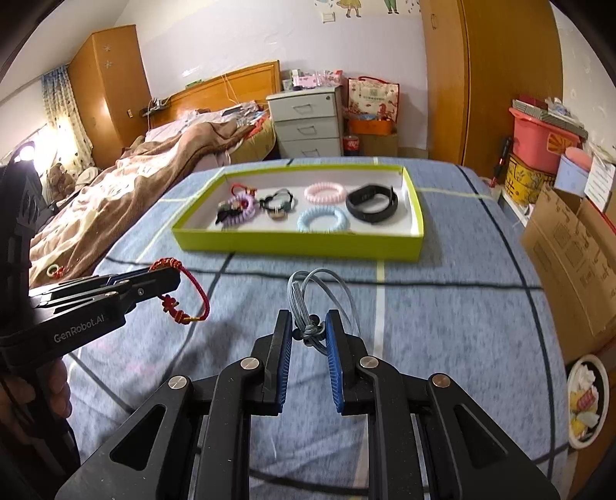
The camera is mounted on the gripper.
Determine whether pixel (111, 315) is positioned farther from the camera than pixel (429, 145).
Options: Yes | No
No
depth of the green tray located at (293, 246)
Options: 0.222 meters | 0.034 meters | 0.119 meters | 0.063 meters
0.222 meters
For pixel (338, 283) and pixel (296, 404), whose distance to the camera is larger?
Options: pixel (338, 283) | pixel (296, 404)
pixel (338, 283)
